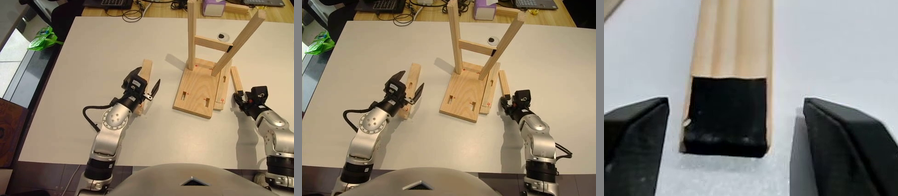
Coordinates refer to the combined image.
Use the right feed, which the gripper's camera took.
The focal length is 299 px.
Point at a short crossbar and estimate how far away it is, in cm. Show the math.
Location: (735, 1)
Opposite edges: (700, 9), (772, 16)
Span in the image = √((772 − 700)² + (16 − 9)²) = 72 px
Actual span ≈ 2.8 cm
Distance = focal length × actual span / span in the image = 299 × 2.8 / 72 = 11.6 cm
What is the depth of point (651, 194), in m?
0.087
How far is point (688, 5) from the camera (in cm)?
13.5
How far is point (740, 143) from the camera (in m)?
0.089
